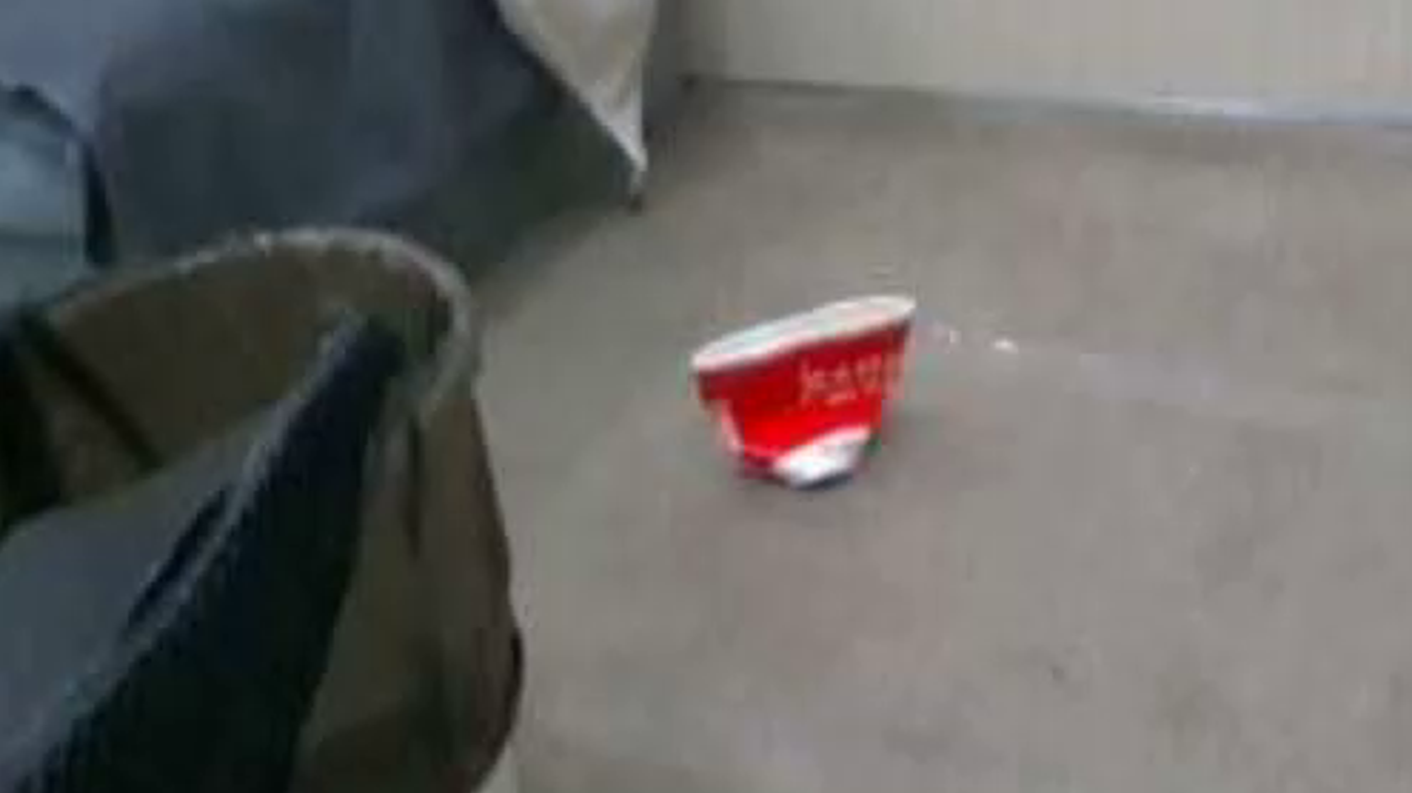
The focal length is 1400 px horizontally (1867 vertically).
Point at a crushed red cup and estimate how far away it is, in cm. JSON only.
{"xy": [800, 389], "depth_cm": 96.4}
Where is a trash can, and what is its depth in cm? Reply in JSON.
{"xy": [115, 383], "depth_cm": 66.7}
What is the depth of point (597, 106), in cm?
129.1
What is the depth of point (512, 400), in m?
1.102
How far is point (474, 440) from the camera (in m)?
0.594
